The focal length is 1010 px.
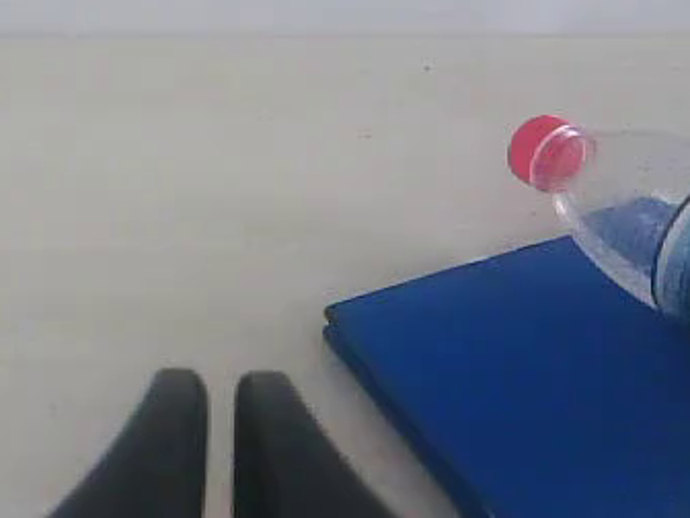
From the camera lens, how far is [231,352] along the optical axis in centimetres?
41.0

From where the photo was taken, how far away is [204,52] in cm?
65.7

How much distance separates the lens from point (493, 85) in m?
0.622

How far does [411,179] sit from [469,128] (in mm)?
67

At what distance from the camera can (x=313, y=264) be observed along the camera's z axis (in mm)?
463

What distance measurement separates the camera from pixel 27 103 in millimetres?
592

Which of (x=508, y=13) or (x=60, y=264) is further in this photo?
(x=508, y=13)

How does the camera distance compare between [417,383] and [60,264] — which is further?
[60,264]

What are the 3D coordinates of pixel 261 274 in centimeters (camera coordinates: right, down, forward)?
(-3.8, 0.7, 45.6)

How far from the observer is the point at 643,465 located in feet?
1.130

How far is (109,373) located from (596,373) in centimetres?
18.4

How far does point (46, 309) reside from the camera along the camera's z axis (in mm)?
430

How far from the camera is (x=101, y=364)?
15.81 inches

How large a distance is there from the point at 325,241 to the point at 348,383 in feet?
0.324

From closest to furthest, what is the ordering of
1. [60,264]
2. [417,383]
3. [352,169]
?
1. [417,383]
2. [60,264]
3. [352,169]

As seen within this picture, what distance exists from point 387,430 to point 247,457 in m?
0.288

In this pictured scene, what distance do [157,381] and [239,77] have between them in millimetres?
287

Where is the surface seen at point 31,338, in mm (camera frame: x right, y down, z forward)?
(-130, 33, 413)

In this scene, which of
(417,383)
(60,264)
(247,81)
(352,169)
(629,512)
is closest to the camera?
(629,512)

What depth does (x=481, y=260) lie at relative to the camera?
443 millimetres

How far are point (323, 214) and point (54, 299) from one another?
138 mm

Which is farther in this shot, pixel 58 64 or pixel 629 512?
pixel 58 64

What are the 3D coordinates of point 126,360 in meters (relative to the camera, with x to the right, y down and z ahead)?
(-0.088, 0.041, 0.404)
